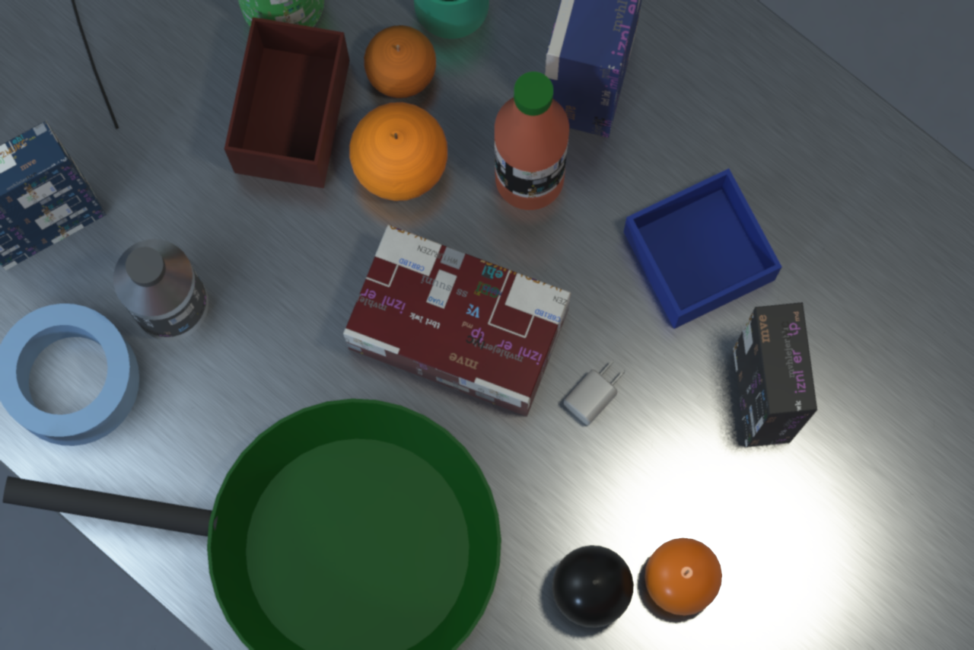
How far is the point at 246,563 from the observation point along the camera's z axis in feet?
5.72

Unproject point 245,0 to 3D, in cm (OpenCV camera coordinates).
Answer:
(-20.4, -27.4, 177.2)

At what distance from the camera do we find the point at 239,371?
5.852ft

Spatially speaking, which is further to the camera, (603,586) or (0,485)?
(0,485)

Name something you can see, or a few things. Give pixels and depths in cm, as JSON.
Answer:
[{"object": "ball", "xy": [593, 586], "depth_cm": 167.6}, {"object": "bin", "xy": [288, 102], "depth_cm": 183.2}]

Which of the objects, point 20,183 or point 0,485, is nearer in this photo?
point 20,183

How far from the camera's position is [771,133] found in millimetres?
1826

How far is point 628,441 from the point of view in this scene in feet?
5.80

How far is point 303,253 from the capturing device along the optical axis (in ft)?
5.92

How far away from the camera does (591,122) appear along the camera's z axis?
1796 mm

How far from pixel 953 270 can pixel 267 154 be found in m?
0.59

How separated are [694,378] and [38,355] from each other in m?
0.56

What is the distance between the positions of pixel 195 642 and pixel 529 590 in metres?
1.03

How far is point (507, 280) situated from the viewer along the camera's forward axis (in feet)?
5.69

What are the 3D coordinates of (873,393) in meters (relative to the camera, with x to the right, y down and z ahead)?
(0.328, 0.058, 1.776)

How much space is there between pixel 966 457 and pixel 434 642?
473mm

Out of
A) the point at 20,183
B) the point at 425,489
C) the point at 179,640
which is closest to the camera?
the point at 20,183

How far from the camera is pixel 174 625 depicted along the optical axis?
8.786ft
